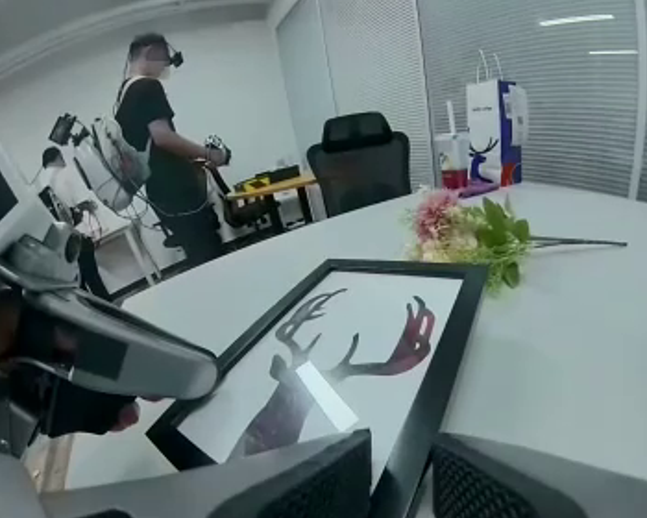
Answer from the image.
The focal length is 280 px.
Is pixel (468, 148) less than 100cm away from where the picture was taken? yes
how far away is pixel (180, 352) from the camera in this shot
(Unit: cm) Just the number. 13.6
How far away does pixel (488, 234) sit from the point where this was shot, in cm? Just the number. 25.9
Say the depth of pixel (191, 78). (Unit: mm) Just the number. 3045
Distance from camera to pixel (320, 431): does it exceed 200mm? no
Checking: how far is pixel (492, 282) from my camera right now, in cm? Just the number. 24.1
